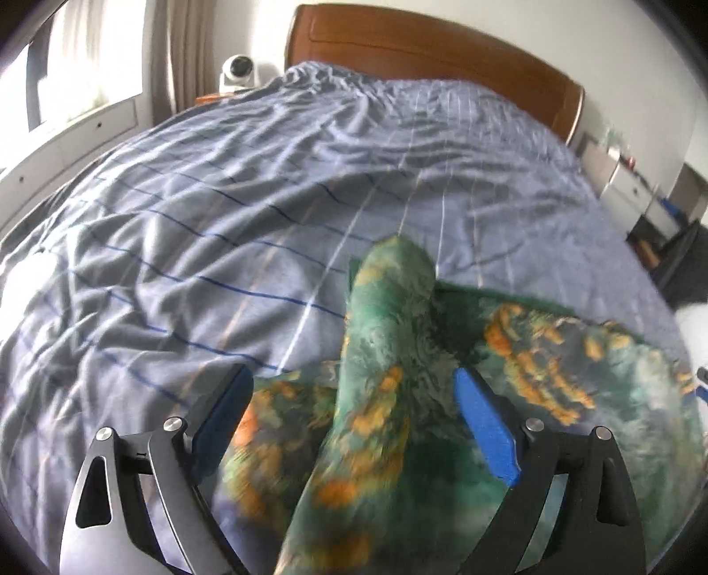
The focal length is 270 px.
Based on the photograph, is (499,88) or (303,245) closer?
(303,245)

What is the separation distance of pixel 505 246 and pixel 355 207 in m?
0.198

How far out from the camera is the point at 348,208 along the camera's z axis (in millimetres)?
264

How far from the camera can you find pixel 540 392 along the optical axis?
123mm

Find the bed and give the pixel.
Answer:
(266, 199)

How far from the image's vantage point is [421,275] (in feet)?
0.446

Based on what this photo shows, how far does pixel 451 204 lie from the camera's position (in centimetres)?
33.4

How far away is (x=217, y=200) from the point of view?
231mm

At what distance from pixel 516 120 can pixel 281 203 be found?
132.4cm

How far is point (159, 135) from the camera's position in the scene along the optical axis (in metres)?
0.386

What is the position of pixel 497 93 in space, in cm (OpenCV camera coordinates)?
(75.3, -105.1, 100.5)

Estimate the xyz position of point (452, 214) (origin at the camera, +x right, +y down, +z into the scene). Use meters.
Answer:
(0.124, -0.100, 0.319)

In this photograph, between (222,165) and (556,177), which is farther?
(556,177)

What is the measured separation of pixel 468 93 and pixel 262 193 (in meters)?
1.258

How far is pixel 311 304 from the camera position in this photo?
188 millimetres

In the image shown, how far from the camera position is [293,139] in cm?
42.8

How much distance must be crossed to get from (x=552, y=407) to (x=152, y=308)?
26.7 centimetres

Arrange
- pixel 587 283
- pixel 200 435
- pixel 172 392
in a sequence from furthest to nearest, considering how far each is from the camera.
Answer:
pixel 587 283
pixel 172 392
pixel 200 435
